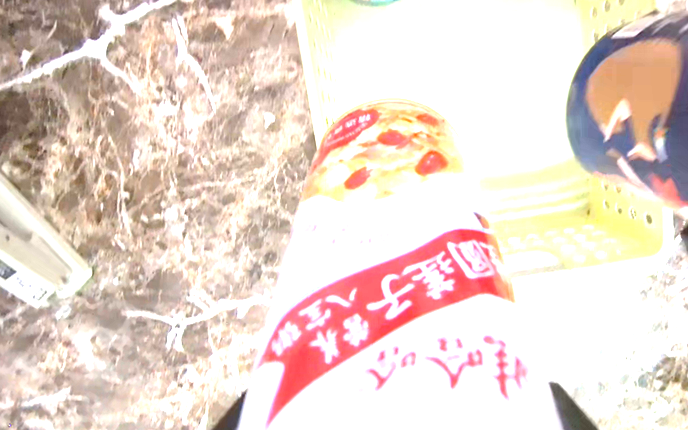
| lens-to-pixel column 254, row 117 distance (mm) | 320 |
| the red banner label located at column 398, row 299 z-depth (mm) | 75 |
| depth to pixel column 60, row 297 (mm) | 379 |
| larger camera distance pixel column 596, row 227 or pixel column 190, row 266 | pixel column 190, row 266 |
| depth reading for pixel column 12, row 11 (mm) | 333 |
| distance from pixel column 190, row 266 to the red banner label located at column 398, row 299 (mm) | 313 |
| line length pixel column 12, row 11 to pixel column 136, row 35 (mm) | 98 |
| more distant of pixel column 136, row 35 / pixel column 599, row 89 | pixel column 136, row 35 |
